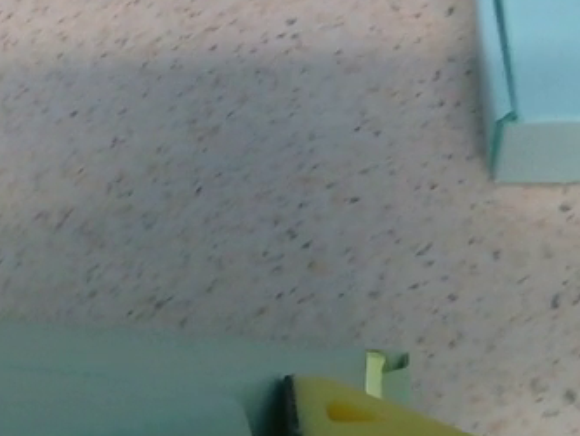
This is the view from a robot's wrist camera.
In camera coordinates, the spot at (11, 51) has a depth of 0.33 meters.
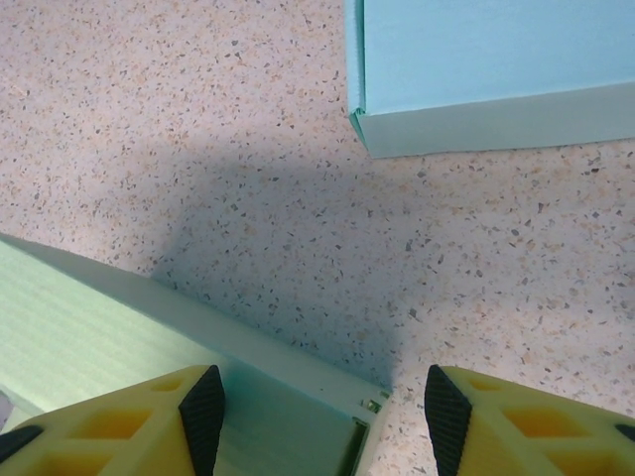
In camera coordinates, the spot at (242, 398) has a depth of 0.10 meters.
